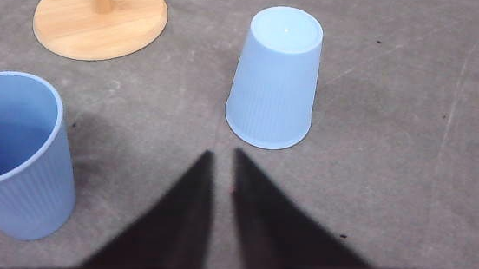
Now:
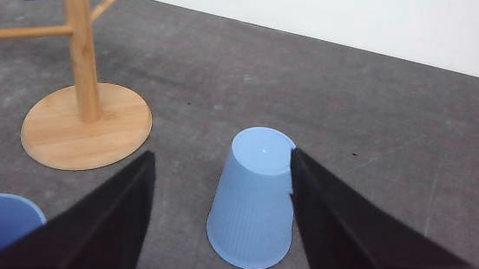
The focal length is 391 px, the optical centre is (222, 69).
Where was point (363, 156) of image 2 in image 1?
[388, 43]
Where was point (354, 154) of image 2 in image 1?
[379, 42]
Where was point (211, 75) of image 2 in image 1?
out of view
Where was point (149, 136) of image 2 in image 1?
[165, 26]
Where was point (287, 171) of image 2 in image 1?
[311, 49]
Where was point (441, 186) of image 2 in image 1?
[469, 72]
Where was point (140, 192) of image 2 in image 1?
on the gripper
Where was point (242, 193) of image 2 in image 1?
[262, 73]
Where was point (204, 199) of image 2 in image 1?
[222, 85]
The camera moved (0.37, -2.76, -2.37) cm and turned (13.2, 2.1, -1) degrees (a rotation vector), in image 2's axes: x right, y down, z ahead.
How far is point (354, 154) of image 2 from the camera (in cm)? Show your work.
Match in image 1: (379, 42)
Lens distortion: small
Without the rotation = (379, 42) rotated by (-13.2, -2.1, 1) degrees = (364, 135)
Disparity in y = 135 − 154 = -19 px
Pixels from centre = 135 − 69 = 66 px
Depth = (focal length × move down − pixels from centre × move ahead) / disparity = (391 × (-2.76) − 66 × (-2.37)) / (-19) = (-1079.16 − (-156.42)) / (-19) = -922.74 / (-19) = 48.6 cm
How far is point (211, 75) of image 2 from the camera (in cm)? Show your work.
Match in image 1: out of view, so can't triangulate
Depth ≈ 60.7 cm
